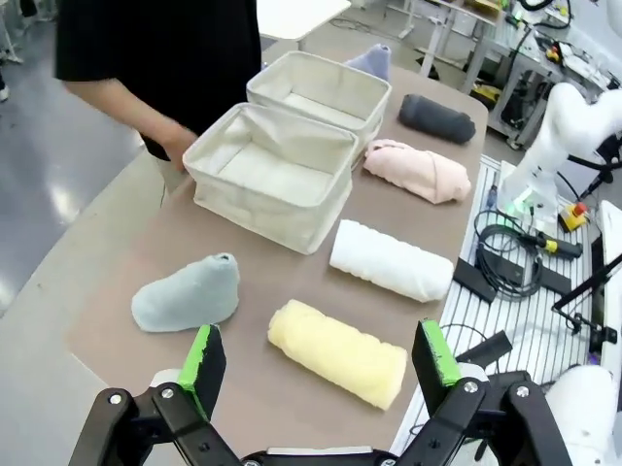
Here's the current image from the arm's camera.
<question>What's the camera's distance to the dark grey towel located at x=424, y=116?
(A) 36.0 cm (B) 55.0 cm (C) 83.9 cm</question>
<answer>C</answer>
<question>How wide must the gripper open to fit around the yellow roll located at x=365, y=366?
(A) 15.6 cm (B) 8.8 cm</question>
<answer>B</answer>
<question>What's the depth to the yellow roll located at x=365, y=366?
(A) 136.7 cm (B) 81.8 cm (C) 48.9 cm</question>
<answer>C</answer>
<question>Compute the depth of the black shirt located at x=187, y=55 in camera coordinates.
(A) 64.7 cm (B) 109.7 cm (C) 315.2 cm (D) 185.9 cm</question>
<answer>A</answer>
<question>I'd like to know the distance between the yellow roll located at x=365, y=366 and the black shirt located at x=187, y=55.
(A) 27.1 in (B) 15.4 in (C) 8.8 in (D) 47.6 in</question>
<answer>A</answer>
